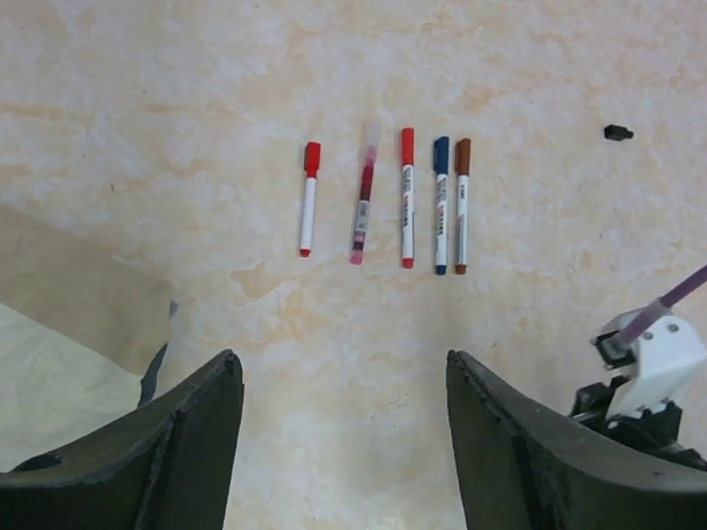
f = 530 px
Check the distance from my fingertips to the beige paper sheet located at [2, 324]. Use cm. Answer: 29.7 centimetres
